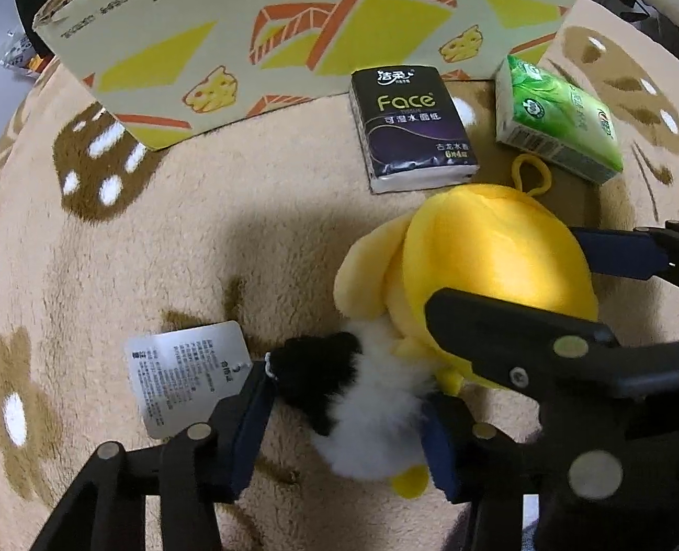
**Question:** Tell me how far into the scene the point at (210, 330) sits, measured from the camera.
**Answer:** 4.8in, roughly.

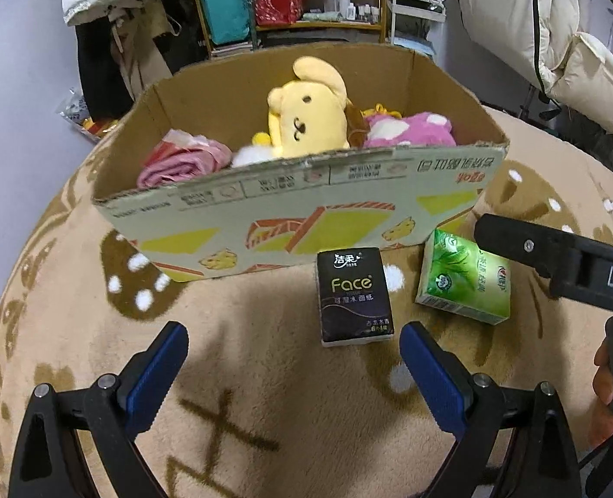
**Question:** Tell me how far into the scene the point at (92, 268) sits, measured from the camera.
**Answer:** 7.9in, roughly.

